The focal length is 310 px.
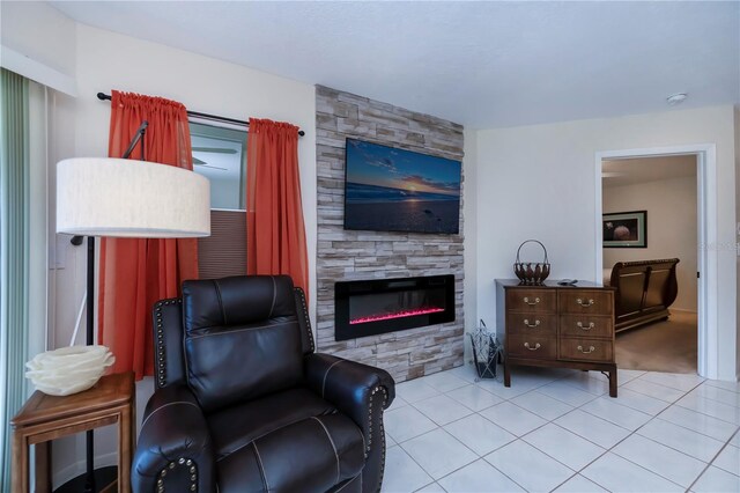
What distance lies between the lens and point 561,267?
3076mm

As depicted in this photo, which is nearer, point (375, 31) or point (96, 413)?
point (96, 413)

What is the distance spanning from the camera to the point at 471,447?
186cm

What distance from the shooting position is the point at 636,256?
5859 millimetres

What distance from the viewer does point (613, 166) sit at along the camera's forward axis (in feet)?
14.9

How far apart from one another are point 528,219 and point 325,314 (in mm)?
2253

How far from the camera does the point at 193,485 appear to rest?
992mm

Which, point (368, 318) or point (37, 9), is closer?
point (37, 9)

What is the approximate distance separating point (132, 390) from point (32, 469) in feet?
2.29

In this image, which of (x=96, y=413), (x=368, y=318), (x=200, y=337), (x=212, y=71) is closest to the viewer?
(x=96, y=413)

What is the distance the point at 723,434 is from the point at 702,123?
2550mm

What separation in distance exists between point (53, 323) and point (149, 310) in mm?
416

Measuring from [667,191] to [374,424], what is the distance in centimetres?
674

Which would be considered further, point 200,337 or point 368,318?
point 368,318

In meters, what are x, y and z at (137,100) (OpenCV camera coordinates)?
(-1.32, -0.83, 1.77)

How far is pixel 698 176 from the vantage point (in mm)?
2900

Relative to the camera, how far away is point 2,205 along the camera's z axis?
1374 millimetres

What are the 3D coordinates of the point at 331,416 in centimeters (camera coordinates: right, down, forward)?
(-17, 74, 136)

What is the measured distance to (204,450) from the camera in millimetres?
1015

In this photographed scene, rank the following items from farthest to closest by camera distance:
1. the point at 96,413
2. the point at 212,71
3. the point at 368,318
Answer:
the point at 368,318 > the point at 212,71 > the point at 96,413

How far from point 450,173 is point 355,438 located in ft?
8.04

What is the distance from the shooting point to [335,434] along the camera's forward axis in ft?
4.10

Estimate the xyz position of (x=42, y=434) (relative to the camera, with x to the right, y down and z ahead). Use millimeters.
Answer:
(-1150, 659, 1093)
